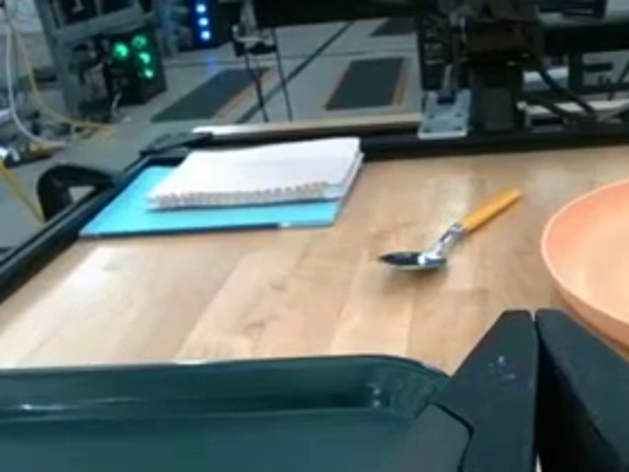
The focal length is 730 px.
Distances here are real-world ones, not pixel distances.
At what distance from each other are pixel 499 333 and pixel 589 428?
0.025 metres

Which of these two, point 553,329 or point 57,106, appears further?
point 57,106

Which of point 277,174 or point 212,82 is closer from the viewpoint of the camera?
point 277,174

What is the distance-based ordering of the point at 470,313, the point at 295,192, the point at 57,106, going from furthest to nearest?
the point at 57,106, the point at 295,192, the point at 470,313

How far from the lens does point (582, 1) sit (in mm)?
540

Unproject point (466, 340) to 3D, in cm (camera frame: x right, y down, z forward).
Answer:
(9.1, 6.3, 42.9)

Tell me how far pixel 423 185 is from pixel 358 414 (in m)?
0.332

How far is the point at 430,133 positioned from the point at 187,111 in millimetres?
4155

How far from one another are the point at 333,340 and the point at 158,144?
1.521ft

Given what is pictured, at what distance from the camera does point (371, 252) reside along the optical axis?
0.559 meters

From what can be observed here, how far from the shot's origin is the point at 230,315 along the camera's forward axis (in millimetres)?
509

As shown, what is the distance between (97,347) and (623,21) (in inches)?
34.96

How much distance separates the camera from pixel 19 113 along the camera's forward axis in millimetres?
4854

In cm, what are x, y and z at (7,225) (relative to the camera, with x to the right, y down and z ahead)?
(-126.2, -4.4, 339.5)

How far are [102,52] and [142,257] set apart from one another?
15.943ft

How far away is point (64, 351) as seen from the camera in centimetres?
50.5

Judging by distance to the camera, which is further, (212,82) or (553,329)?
(212,82)

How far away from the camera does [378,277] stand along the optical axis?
1.713 ft

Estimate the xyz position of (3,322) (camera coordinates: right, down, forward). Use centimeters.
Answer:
(-21.0, 6.0, 55.7)

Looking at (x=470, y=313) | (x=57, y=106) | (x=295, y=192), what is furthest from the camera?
(x=57, y=106)

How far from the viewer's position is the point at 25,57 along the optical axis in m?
4.952

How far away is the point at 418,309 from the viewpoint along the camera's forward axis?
472 mm

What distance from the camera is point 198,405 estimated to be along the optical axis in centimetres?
41.1
